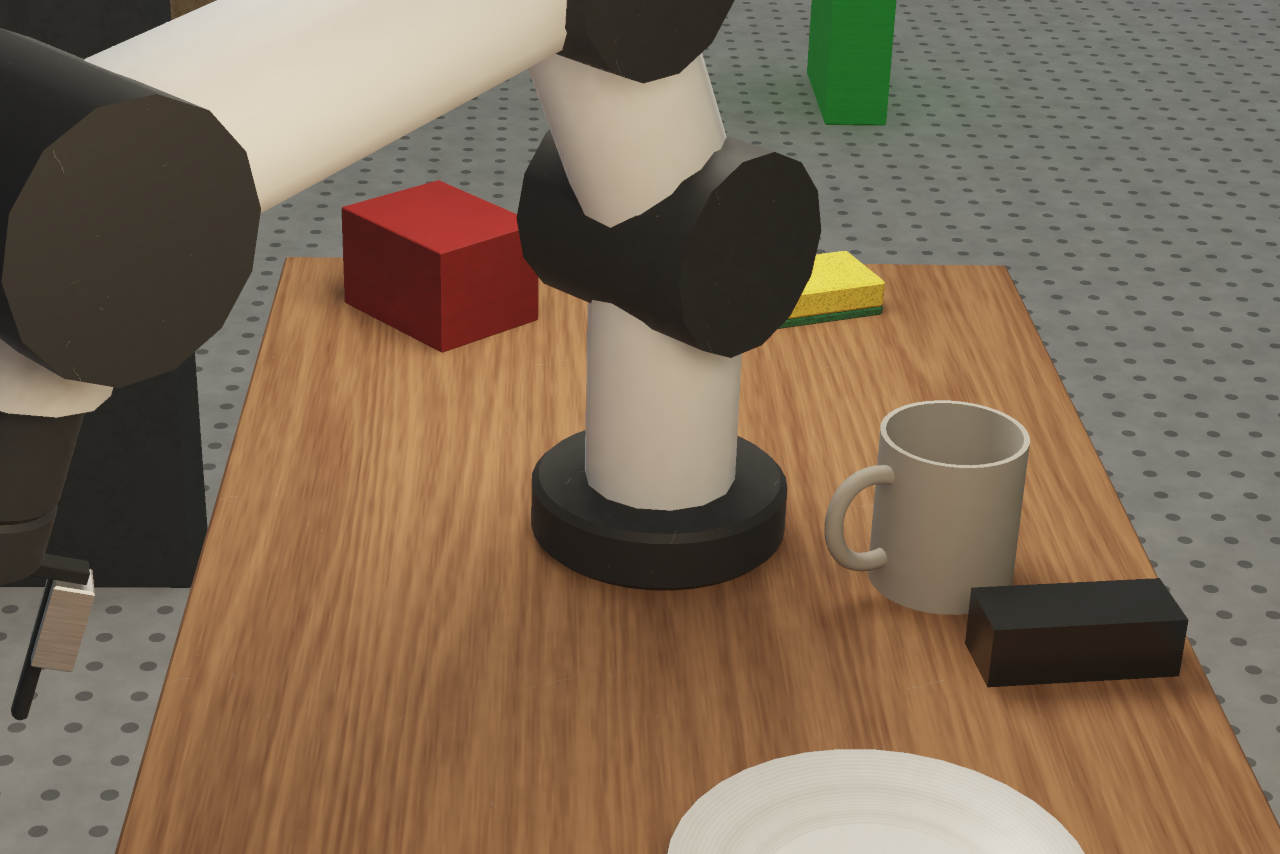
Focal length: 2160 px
The distance separating the block at column 1075, row 632 and the box at column 430, row 282 is roughly 522 mm.
The estimated depth of the mug at column 938, row 505 from the camera is 1118 mm.
Measured point to point, the spot at column 328, row 161 and the mug at column 938, row 505 are 401 mm apart.
